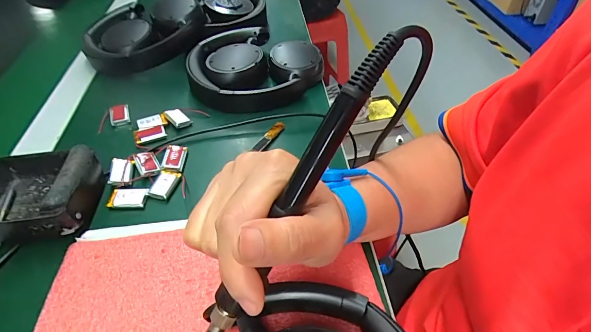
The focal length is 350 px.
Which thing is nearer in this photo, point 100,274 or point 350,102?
point 350,102

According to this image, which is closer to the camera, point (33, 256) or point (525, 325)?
point (525, 325)

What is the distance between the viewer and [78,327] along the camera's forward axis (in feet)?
0.750

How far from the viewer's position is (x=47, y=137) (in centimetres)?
77.4

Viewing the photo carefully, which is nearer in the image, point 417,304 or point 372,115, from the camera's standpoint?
point 417,304

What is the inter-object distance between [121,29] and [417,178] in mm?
491

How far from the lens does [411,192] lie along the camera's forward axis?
0.276 m

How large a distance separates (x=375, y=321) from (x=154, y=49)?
0.427m

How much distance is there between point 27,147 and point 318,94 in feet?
2.304

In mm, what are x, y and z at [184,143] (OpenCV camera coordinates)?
(-119, -24, 376)

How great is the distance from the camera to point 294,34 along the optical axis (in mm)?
1004

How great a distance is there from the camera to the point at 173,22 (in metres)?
0.503

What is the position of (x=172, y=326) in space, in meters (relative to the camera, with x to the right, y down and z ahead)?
(-0.081, 0.106, 0.230)

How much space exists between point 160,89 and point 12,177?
21.4 cm

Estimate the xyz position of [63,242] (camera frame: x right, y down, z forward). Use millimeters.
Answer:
(-181, 60, 273)

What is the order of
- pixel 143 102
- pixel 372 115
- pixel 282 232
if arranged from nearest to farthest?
1. pixel 282 232
2. pixel 143 102
3. pixel 372 115

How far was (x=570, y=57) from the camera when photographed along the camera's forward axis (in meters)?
0.207

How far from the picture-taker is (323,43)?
4.576 feet

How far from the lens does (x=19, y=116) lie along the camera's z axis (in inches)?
54.28

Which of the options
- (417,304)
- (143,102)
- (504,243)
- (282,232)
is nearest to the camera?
(282,232)

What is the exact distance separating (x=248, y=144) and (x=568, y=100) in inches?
11.47

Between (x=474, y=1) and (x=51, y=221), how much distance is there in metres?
2.485

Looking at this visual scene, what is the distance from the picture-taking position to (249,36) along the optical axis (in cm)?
49.1
